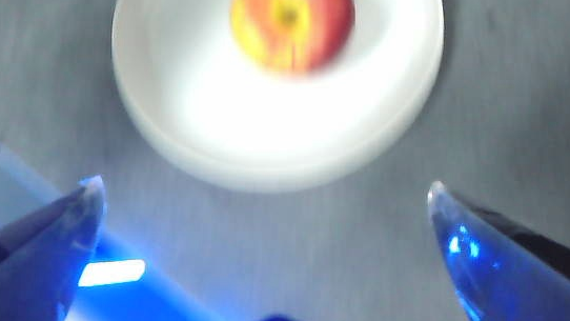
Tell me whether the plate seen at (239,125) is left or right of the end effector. Should be left.
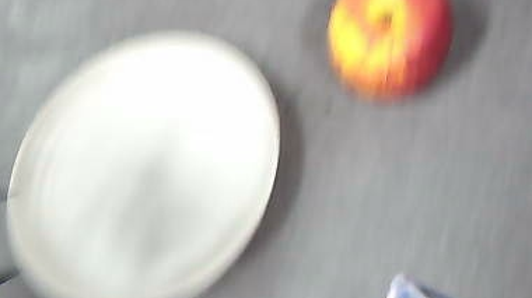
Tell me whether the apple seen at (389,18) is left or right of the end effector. Should be right.
